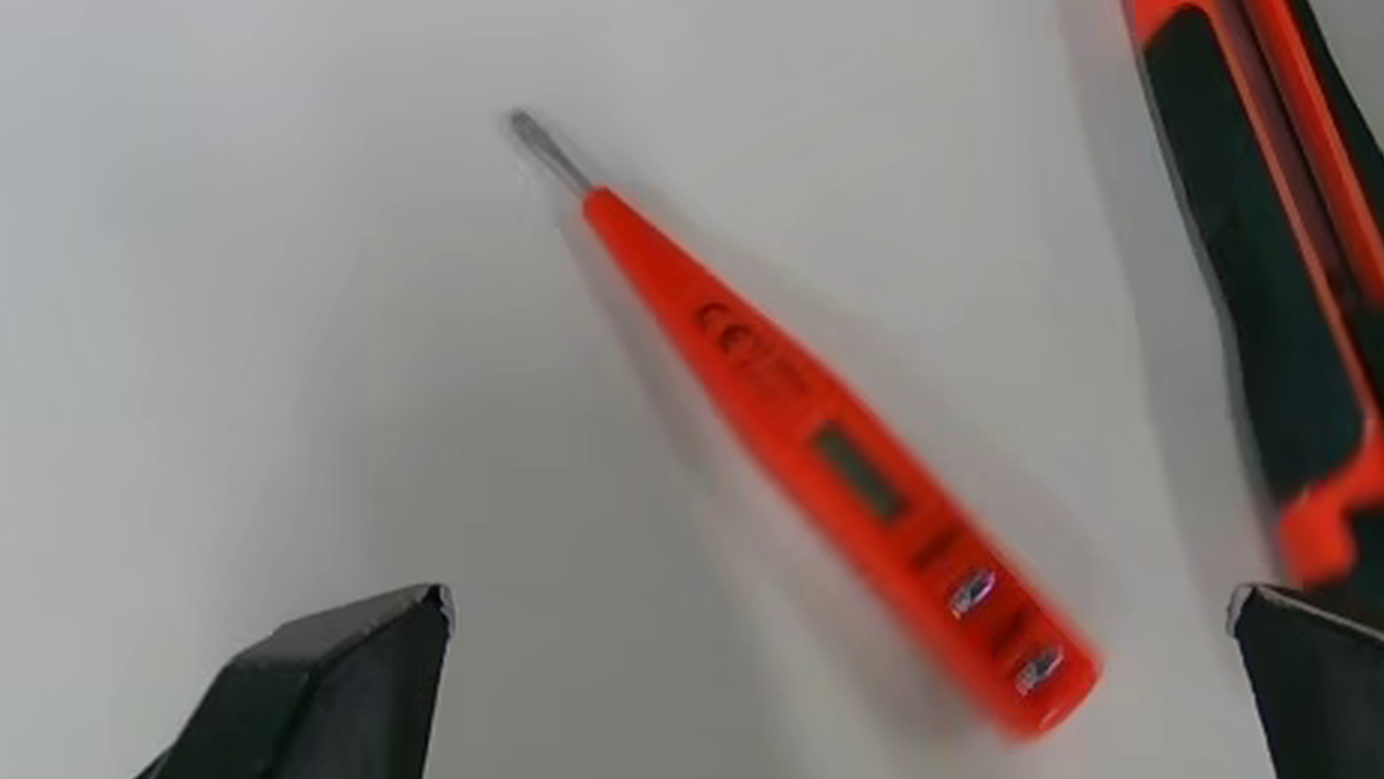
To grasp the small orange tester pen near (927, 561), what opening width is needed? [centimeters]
1.6 cm
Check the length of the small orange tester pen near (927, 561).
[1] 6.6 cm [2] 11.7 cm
2
